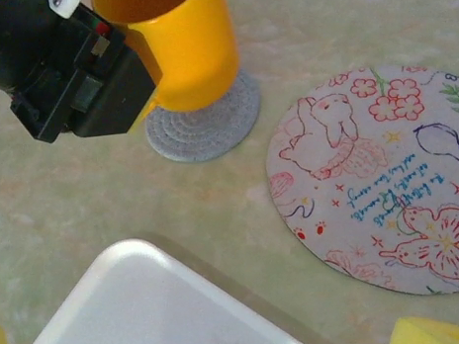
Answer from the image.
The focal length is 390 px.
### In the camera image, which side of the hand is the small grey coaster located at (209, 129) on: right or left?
Right.

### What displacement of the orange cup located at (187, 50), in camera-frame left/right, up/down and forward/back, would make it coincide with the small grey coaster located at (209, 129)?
Right: 1.8 centimeters / down: 3.4 centimeters / forward: 9.0 centimeters.

